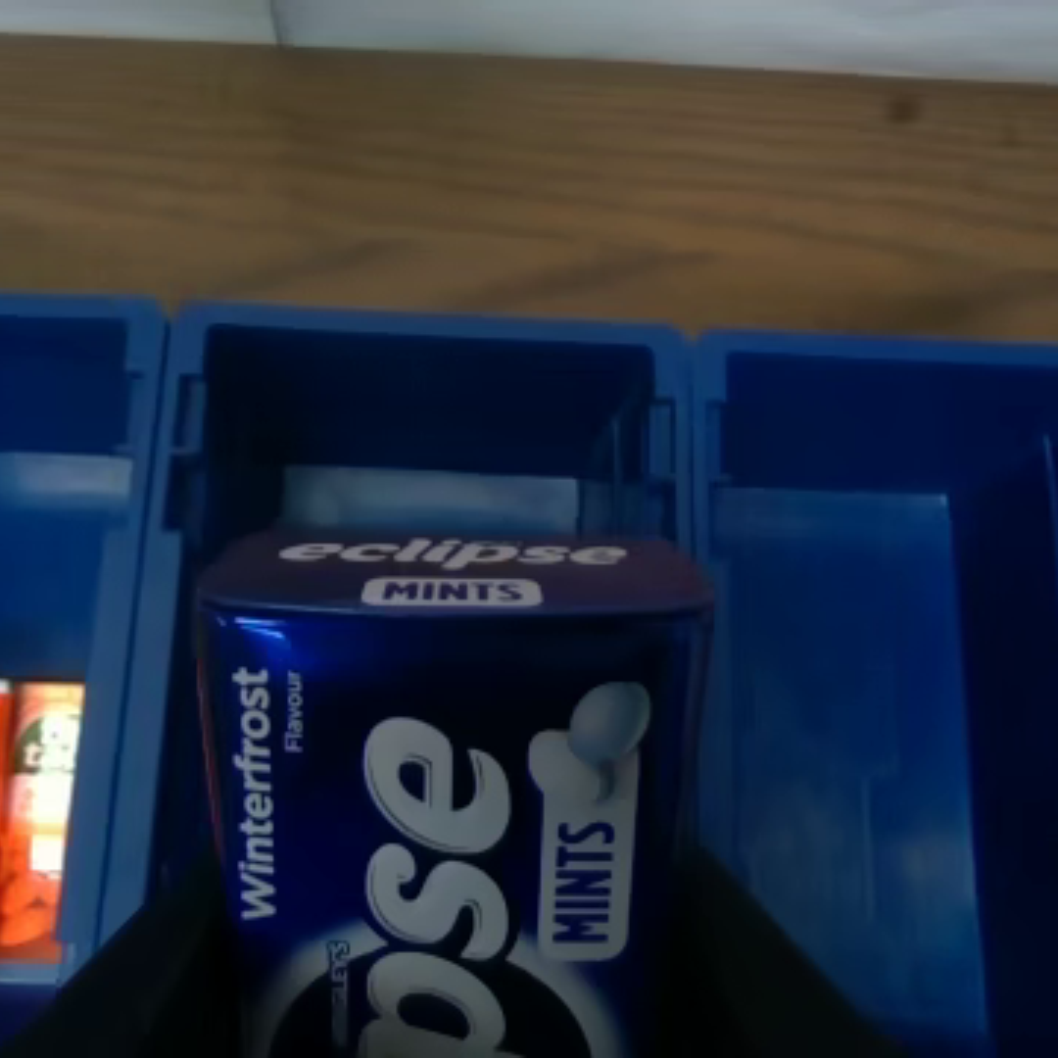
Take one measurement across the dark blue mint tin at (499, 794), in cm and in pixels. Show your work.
True span ≈ 3.3 cm
Edge pixels: (213, 794), (683, 794)
Apparent span = 683 − 213 = 470 px
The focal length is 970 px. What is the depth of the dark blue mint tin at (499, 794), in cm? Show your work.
Depth = focal length × true span / apparent span = 970 × 3.3 / 470 = 6.8 cm
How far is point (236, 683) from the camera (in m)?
0.067
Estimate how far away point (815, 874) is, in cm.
23.1
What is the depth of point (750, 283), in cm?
27.5
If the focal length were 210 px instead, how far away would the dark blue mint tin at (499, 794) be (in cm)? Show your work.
Depth = focal length × true span / apparent span = 210 × 3.3 / 470 = 1.5 cm
